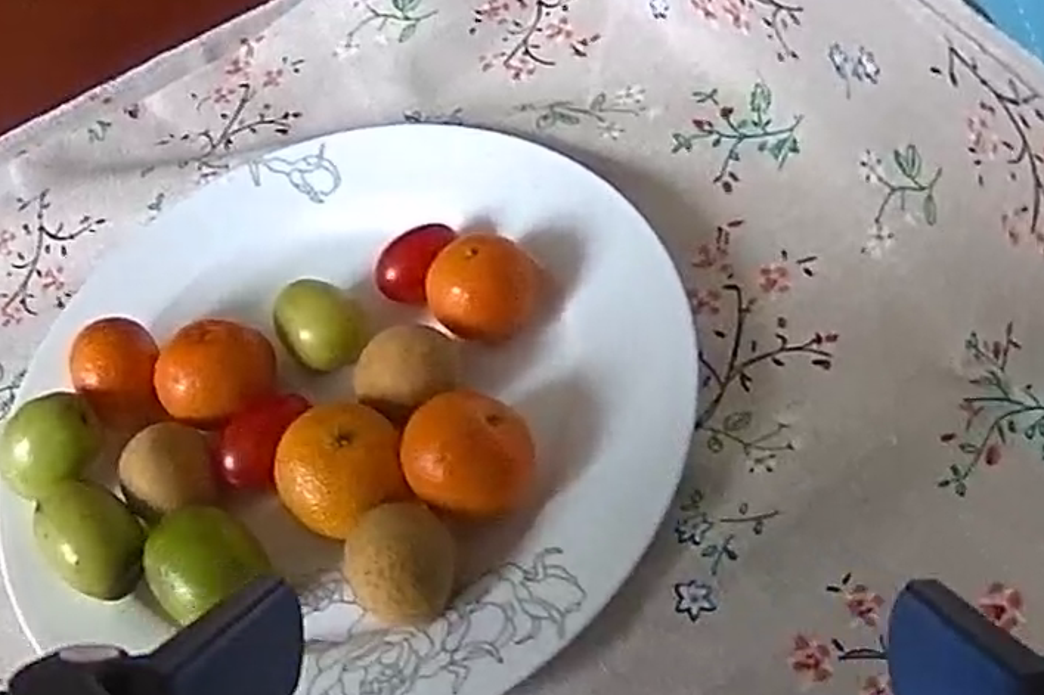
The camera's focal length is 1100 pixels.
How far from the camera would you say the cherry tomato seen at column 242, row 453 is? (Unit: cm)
27.6 cm

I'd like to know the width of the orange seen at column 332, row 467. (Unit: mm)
34 mm

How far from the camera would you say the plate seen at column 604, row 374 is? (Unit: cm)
28.7 cm

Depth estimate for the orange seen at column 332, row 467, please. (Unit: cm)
25.7 cm

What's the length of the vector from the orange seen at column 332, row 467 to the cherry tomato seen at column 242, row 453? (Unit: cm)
3.5 cm

